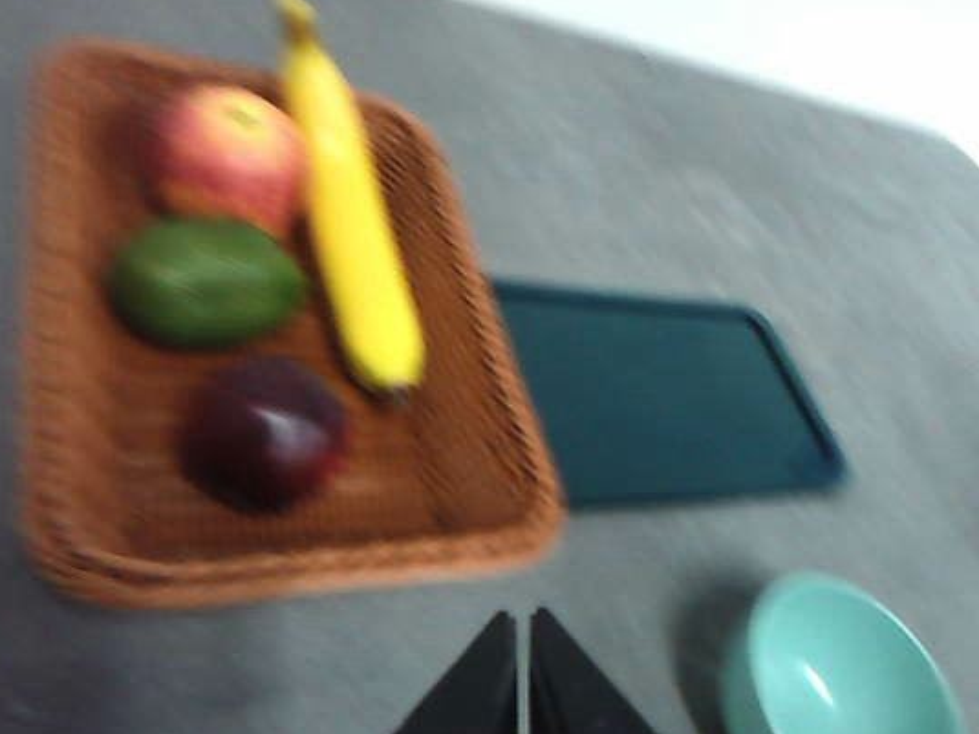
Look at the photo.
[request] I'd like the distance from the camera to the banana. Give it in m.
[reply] Approx. 0.410 m
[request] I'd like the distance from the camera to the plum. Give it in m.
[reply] Approx. 0.306 m
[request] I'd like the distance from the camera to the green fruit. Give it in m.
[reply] Approx. 0.343 m
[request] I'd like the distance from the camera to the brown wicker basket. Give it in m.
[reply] Approx. 0.373 m
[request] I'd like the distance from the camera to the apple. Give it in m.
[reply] Approx. 0.368 m
